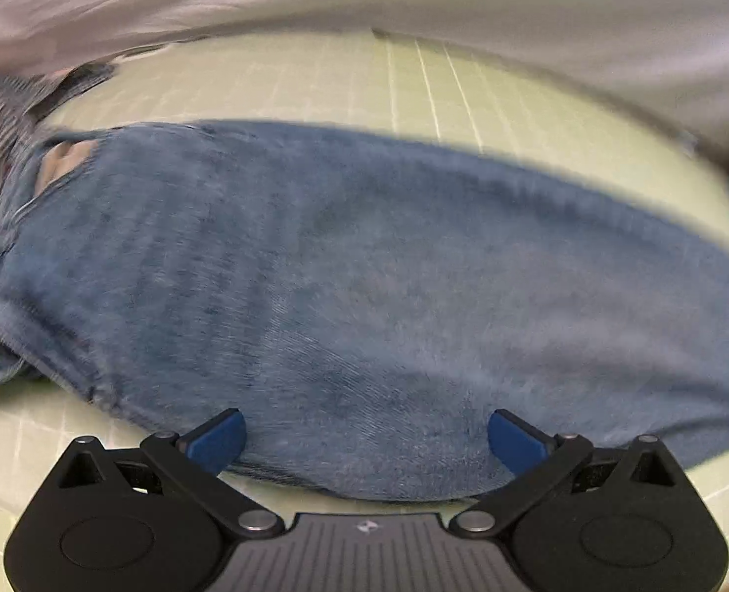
The spot at (251, 455) is how far from the camera? Answer in mm.

131 mm

Find the jeans. Give the pixel, then the depth in mm. Not visible? Then just say absent.

(390, 288), 179 mm

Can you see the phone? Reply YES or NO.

NO

